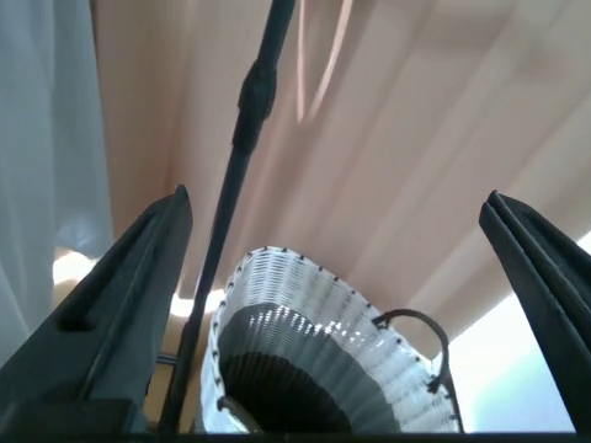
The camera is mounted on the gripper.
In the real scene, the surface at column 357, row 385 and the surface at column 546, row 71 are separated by 25.2 in, point to point.
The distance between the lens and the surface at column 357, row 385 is 30.1 in.
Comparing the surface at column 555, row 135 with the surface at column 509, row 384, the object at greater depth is the surface at column 509, row 384.
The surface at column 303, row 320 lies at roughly 31.7 in from the camera.
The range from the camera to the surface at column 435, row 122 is 27.9 in.
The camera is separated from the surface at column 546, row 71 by 24.6 in.
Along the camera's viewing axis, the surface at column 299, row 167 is 32.3 in out.
